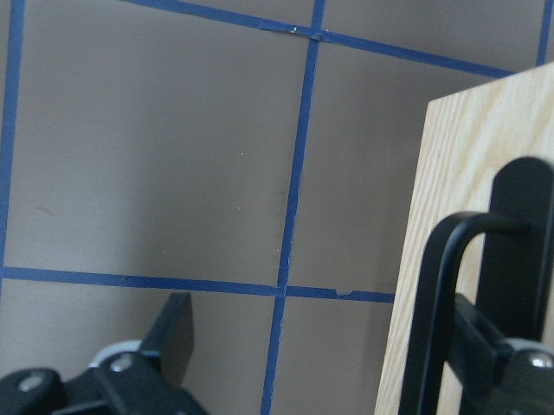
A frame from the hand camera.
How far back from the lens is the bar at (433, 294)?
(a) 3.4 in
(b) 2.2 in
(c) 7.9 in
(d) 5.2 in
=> (d)
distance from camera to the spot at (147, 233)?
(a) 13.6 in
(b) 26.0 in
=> (a)
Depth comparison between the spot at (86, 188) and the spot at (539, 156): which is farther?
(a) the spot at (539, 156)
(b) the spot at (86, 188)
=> (b)
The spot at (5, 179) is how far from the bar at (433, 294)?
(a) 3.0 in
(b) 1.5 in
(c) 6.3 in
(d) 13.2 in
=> (d)
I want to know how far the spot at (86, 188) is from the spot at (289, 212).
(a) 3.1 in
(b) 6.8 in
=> (b)
